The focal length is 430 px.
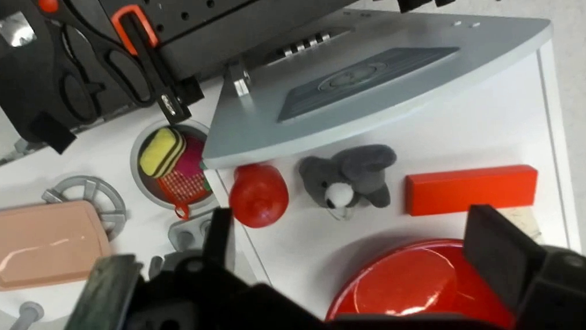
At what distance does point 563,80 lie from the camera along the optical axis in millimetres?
1171

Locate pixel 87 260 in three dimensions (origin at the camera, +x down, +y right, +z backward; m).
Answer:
(0.167, -0.357, -0.723)

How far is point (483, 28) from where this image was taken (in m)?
0.33

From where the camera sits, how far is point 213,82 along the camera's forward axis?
0.67 m

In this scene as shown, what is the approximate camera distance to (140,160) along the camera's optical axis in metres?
0.69

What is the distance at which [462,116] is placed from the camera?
1.027ft

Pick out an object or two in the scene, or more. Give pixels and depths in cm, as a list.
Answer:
- pink tray (37, 244): 70.9 cm
- red bowl (403, 276): 35.2 cm
- grey plush toy (349, 177): 28.0 cm
- red-orange block (470, 190): 31.7 cm

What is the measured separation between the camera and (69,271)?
0.73m

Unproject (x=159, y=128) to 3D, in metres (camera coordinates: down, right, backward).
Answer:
(-0.060, -0.217, -0.686)

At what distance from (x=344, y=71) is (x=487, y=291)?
0.693 feet

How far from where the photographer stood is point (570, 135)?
4.037 ft

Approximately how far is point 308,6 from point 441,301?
284 mm

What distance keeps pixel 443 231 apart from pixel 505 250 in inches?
8.35

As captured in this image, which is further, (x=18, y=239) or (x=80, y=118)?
(x=18, y=239)

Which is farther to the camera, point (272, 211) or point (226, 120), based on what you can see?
point (226, 120)

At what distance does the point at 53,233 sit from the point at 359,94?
0.63 metres

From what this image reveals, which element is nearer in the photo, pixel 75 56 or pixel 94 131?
pixel 75 56

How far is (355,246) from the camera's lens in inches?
13.38
